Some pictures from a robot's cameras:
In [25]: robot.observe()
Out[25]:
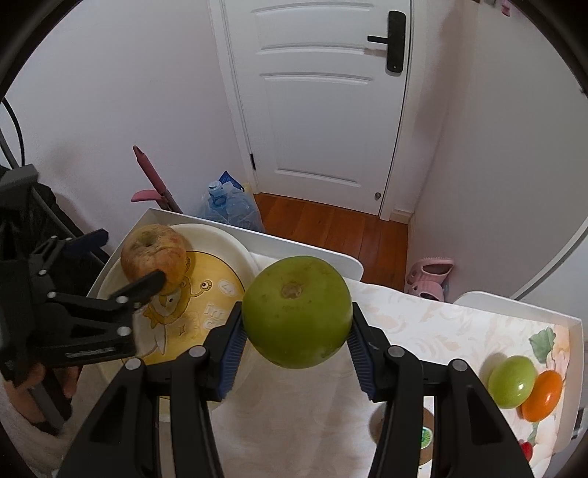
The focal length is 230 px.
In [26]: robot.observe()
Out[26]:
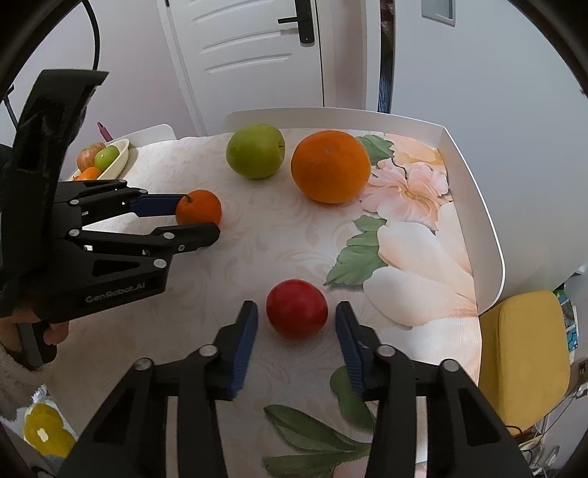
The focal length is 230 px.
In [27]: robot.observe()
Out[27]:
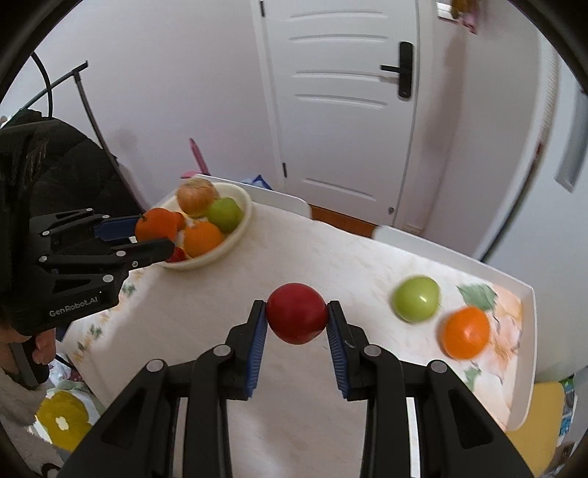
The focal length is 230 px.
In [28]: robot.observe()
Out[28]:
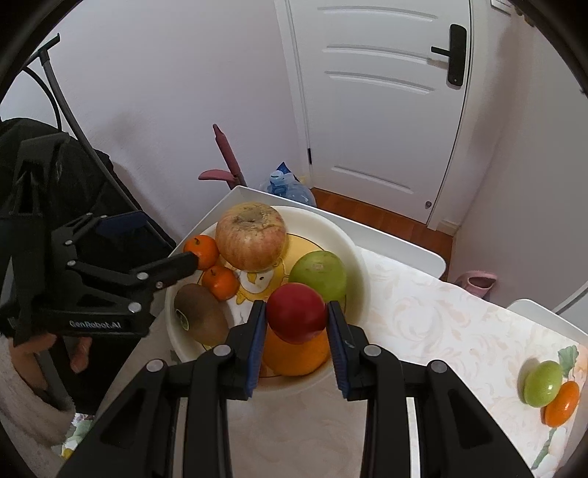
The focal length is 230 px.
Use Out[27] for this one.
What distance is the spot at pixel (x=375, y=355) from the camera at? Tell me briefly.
Its depth is about 72 mm.

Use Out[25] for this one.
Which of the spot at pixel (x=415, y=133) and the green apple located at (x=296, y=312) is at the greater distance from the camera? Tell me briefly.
The spot at pixel (x=415, y=133) is more distant.

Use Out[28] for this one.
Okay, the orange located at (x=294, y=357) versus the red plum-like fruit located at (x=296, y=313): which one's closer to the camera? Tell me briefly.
I'd say the red plum-like fruit.

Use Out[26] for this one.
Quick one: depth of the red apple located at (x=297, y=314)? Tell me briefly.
The depth is 105 mm.

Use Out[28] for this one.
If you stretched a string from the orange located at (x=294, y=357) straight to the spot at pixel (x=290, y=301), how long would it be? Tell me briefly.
~64 mm

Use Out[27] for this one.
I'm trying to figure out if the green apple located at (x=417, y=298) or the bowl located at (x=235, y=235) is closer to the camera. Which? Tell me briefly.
The green apple, by the look of it.

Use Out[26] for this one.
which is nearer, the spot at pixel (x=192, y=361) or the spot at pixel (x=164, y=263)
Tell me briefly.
That would be the spot at pixel (x=192, y=361).

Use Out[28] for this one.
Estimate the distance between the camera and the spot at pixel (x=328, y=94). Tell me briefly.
Looks like 866 mm.

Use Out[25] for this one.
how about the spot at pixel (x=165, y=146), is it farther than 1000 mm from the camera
No.

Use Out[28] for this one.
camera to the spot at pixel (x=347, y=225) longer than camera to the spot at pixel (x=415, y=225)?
No.

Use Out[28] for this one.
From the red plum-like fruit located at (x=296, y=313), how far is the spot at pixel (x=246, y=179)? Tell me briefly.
My estimate is 941 mm.

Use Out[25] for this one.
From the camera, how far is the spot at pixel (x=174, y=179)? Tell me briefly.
About 785 mm.

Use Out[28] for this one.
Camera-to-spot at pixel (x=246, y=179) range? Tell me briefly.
Roughly 955 mm from the viewpoint.

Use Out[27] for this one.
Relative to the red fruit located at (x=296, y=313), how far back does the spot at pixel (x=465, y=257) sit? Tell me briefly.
Looks like 127 mm.

